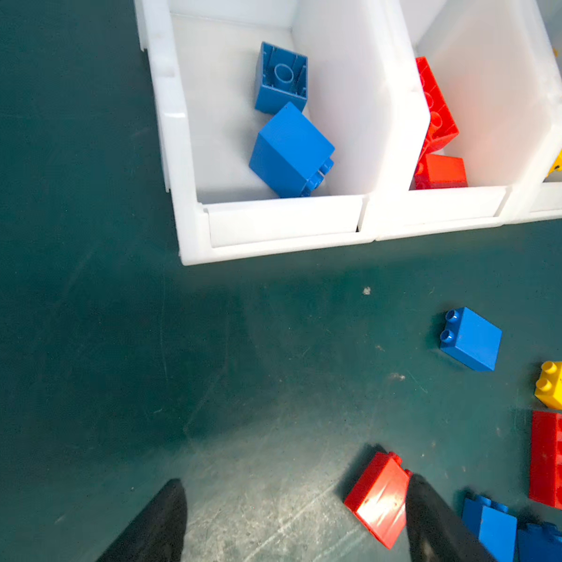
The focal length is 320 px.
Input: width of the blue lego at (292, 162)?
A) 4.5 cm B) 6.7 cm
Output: A) 4.5 cm
